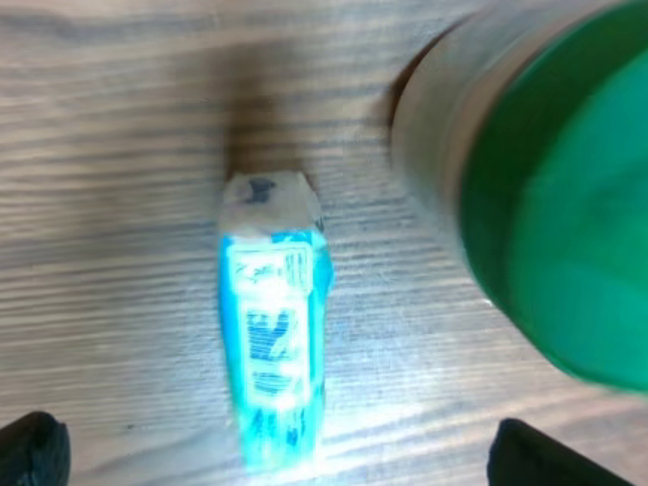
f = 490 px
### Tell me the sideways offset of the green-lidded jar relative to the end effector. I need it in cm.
right by 4.3 cm

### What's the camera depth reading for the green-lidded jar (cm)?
6.7 cm

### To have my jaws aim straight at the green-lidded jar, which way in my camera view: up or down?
up

